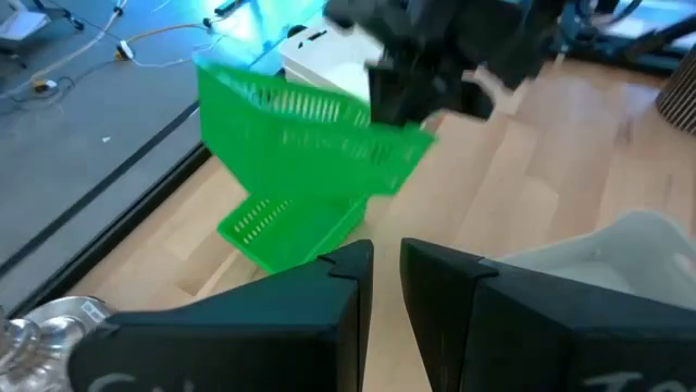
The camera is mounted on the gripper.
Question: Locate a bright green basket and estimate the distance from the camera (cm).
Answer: (315, 136), 24.0 cm

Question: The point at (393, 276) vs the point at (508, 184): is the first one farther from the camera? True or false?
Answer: false

